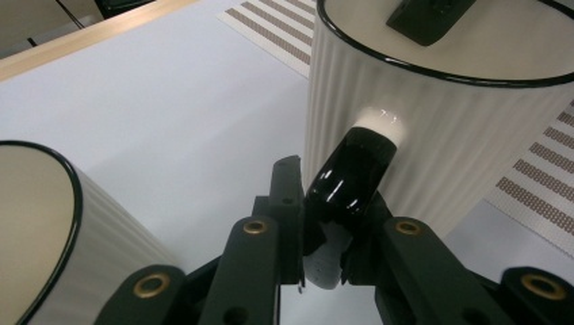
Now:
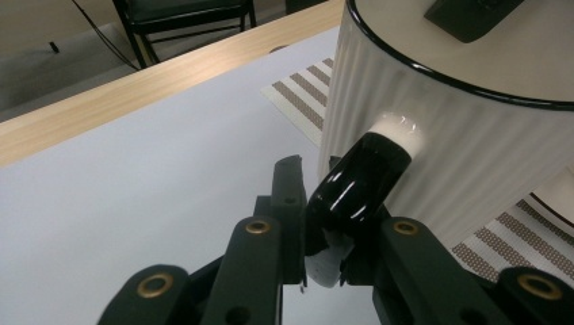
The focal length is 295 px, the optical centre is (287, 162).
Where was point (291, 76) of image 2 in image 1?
[242, 4]
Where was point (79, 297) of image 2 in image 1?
[69, 155]
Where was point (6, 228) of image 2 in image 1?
[5, 121]
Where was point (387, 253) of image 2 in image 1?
on the gripper
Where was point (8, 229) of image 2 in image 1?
[8, 121]
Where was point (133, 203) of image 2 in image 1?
[109, 97]
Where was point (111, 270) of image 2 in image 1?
[93, 137]
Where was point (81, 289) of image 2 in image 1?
[70, 150]
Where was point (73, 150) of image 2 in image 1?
[57, 69]
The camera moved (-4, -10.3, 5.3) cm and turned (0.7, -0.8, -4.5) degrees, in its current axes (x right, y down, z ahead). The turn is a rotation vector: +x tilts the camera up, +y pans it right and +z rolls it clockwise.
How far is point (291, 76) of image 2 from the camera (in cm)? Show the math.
Same point in image 1: (242, 4)
Lens distortion: small
Corrected for the turn = (242, 4) rotated by (-0.7, 0.8, 4.5) degrees = (259, 6)
Shift in y = 6 - 76 = -70 px
Pixels from centre = 6 - 162 = -156 px
Depth = (focal length * move down - pixels from centre * move ahead) / shift = (295 * (-10.3) - (-156) * 5.3) / (-70) = (-3038.5 - (-826.8)) / (-70) = -2211.7 / (-70) = 31.6 cm
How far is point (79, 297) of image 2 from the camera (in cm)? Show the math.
Same point in image 1: (69, 155)
Lens distortion: small
Corrected for the turn = (69, 155) rotated by (-0.7, 0.8, 4.5) degrees = (76, 142)
Shift in y = 142 - 297 = -155 px
Pixels from centre = 142 - 162 = -20 px
Depth = (focal length * move down - pixels from centre * move ahead) / shift = (295 * (-10.3) - (-20) * 5.3) / (-155) = (-3038.5 - (-106)) / (-155) = -2932.5 / (-155) = 18.9 cm
